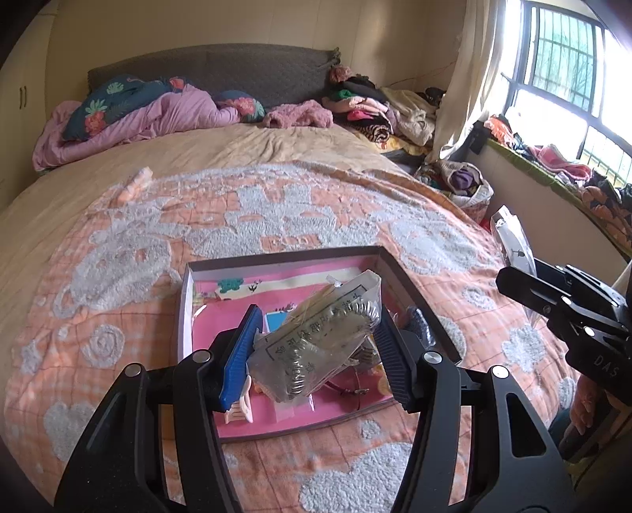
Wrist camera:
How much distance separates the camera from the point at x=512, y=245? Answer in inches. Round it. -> Close to 4in.
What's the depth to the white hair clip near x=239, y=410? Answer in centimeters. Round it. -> I'd estimate 18cm.
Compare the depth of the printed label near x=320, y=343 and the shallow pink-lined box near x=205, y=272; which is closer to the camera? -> The printed label is in front.
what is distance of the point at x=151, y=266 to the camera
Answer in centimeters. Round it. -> Approximately 32cm.
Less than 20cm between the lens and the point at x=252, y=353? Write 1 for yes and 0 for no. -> 1
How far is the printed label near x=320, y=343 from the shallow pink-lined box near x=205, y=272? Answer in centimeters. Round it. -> I get 27cm.
